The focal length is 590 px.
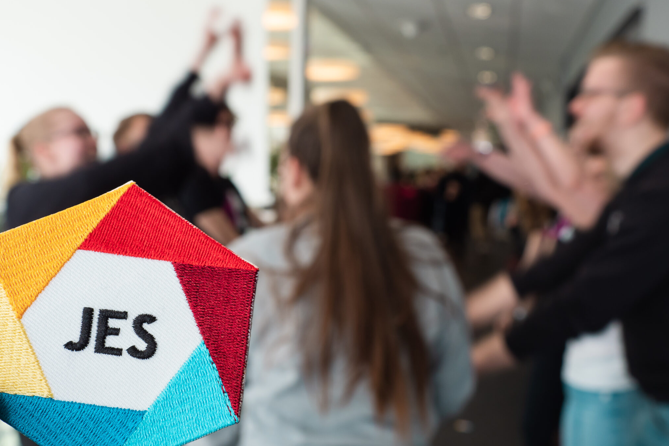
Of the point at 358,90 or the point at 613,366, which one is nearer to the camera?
the point at 613,366

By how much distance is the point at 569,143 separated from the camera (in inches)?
86.3

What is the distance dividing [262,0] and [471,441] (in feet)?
14.1

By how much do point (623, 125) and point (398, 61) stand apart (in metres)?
9.73

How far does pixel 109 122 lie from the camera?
13.3 ft

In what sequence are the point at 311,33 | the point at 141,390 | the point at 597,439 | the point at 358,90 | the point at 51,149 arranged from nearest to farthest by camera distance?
the point at 141,390, the point at 51,149, the point at 597,439, the point at 311,33, the point at 358,90

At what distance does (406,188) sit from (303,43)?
4360mm

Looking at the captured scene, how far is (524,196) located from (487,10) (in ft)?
13.7

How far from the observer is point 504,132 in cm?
186

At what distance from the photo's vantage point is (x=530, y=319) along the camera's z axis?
1247 mm

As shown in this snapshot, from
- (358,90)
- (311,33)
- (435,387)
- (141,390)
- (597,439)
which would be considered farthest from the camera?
(358,90)

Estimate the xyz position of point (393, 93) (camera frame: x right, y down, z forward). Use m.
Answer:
(1.52, -3.32, 15.30)

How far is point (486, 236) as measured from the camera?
15.7 m

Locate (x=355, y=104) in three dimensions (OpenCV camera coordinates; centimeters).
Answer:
(5, -27, 136)

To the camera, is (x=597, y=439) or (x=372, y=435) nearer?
(x=372, y=435)

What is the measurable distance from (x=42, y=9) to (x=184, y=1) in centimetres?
108

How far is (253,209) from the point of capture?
10.6 feet

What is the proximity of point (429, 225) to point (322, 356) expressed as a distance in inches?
393

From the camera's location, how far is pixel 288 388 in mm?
1183

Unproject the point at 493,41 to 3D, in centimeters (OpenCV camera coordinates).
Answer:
(238, -271, 898)

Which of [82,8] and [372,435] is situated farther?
[82,8]

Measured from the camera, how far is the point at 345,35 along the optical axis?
29.4ft

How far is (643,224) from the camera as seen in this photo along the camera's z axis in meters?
1.30
